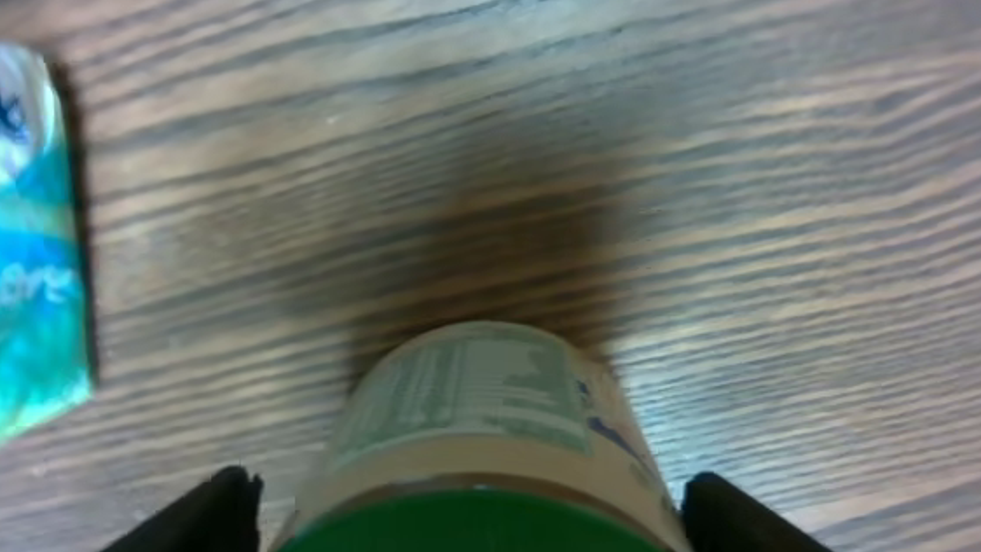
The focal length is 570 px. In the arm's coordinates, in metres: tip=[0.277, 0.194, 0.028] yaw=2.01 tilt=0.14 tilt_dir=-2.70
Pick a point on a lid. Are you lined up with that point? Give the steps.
Lid: pixel (461, 547)
Where the gripper would land: (486, 397)
Offset right in the picture ≈ -0.003 m
Offset up in the picture ≈ 0.018 m, after correcting for the viewing angle (in raw pixels, the point is below the landing spot)
Picture right, in the arm's axes = (cos(yaw), sin(yaw)) = (cos(2.01), sin(2.01)) = (-0.425, 0.905)
Picture up, in the arm's axes = (-sin(yaw), cos(yaw)) = (-0.905, -0.425)
Move = offset right × picture right + offset up × picture up = -0.003 × (-0.425, 0.905) + 0.018 × (-0.905, -0.425) = (-0.015, -0.010) m
Target = tip + move = (0.277, 0.194) + (-0.015, -0.010) = (0.262, 0.184) m
Length of the move = √((-0.015)² + (-0.010)²) = 0.018 m
Lined up (within 0.02 m)? 0.018 < 0.02, so yes
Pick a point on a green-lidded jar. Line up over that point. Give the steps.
Green-lidded jar: pixel (484, 500)
Where the gripper would land: (486, 397)
Offset right in the picture ≈ 0.000 m
Offset up in the picture ≈ 0.020 m, after correcting for the viewing angle (in raw pixels, the point is below the landing spot)
Picture right, in the arm's axes = (cos(yaw), sin(yaw)) = (cos(2.01), sin(2.01)) = (-0.425, 0.905)
Picture up, in the arm's axes = (-sin(yaw), cos(yaw)) = (-0.905, -0.425)
Move = offset right × picture right + offset up × picture up = 0.000 × (-0.425, 0.905) + 0.020 × (-0.905, -0.425) = (-0.018, -0.009) m
Target = tip + move = (0.277, 0.194) + (-0.018, -0.009) = (0.259, 0.185) m
Length of the move = √((-0.018)² + (-0.009)²) = 0.02012 m
Lined up to begin with (within 0.02 m)? 0.02012 ≥ 0.02, so no
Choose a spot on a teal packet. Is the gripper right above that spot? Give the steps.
Teal packet: pixel (11, 362)
Where the gripper would land: (486, 397)
Offset right in the picture ≈ -0.091 m
Offset up in the picture ≈ 0.016 m
Picture right, in the arm's axes = (cos(yaw), sin(yaw)) = (cos(2.01), sin(2.01)) = (-0.425, 0.905)
Picture up, in the arm's axes = (-sin(yaw), cos(yaw)) = (-0.905, -0.425)
Move = offset right × picture right + offset up × picture up = -0.091 × (-0.425, 0.905) + 0.016 × (-0.905, -0.425) = (0.024, -0.089) m
Target = tip + move = (0.277, 0.194) + (0.024, -0.089) = (0.301, 0.105) m
Length of the move = √(0.024² + (-0.089)²) = 0.092 m
Lined up (within 0.02 m)? 0.092 ≥ 0.02, so no
